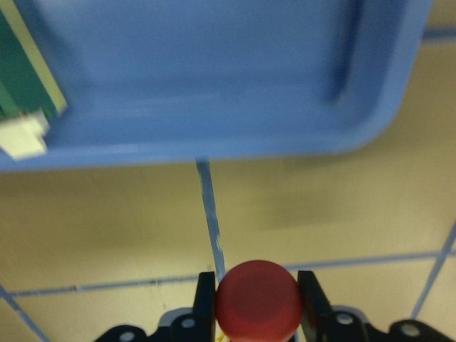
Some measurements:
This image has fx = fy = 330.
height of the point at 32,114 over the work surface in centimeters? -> It's 4 centimetres up.
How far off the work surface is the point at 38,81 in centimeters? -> Its height is 2 centimetres.
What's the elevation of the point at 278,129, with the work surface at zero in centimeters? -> It's 2 centimetres up.
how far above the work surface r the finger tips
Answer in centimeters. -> I'd estimate 12 centimetres.
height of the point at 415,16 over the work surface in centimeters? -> Its height is 4 centimetres.
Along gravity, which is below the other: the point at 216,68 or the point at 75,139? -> It's the point at 216,68.
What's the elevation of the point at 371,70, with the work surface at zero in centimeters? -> Its height is 2 centimetres.
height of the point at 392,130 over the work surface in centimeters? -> Its height is 0 centimetres.
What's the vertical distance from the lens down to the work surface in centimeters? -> The camera is at 21 centimetres.
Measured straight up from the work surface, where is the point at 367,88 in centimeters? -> It's 2 centimetres up.
